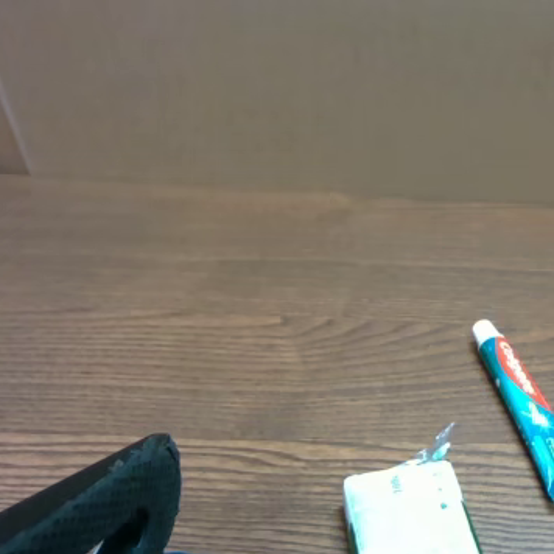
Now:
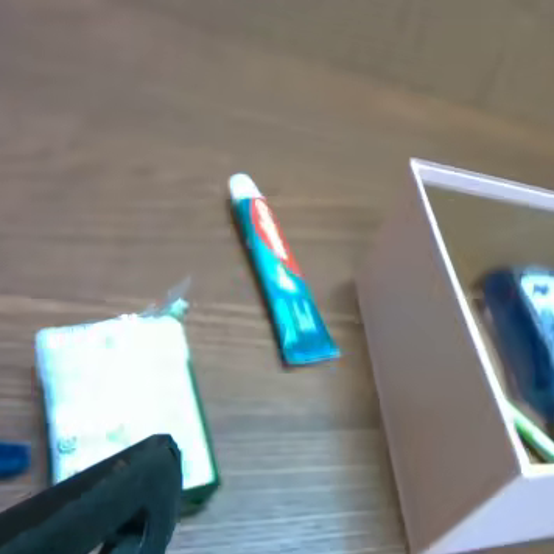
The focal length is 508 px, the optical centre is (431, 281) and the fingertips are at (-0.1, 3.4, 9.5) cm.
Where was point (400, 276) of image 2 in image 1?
out of view
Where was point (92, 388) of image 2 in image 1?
[391, 530]
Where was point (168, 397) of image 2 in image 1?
[453, 541]
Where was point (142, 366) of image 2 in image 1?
[428, 509]
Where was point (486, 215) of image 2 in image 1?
out of view
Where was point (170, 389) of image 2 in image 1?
[454, 533]
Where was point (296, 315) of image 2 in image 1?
out of view
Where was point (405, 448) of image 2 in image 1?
out of view
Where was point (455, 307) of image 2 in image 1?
out of view
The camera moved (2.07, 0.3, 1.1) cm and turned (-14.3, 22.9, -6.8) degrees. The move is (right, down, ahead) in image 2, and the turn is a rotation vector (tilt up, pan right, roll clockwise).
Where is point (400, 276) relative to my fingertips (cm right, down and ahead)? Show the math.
Same point in image 1: out of view, so can't triangulate
Estimated depth ≈ 28.0 cm
Right of the camera = (x - centre x) · depth / focal length = (400 - 431) · 28.0 / 508 = -1.7 cm
Down from the camera = (y - centre y) · depth / focal length = (276 - 281) · 28.0 / 508 = -0.3 cm
From the fingertips = (right, down, depth) - fingertips = (-1.7, -0.3, 28.0) - (-0.1, 3.4, 9.5) = (-1.6, -3.7, 18.5) cm
Would closing now pinch that exact spot? no
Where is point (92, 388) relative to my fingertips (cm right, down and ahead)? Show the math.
Same point in image 1: (391, 530)
Lens distortion: small
With the camera's turn undone = (391, 530) rotated by (14.3, -22.9, 6.8) degrees = (157, 388)
Disparity in x = 157 - 92 = 65 px
Pixels from centre = 157 - 431 = -274 px
Depth = (focal length · move right - pixels from centre · move ahead) / disparity = (508 · 2.07 - (-274) · 1.1) / 65 = (1051.56 - (-301.4)) / 65 = 1352.96 / 65 = 20.8 cm
Right of the camera ≈ -14.1 cm
Down from the camera ≈ 4.4 cm
From the fingertips = (right, down, depth) - fingertips = (-14.1, 4.4, 20.8) - (-0.1, 3.4, 9.5) = (-14.0, 1.0, 11.3) cm
Would closing now pinch that exact spot? no
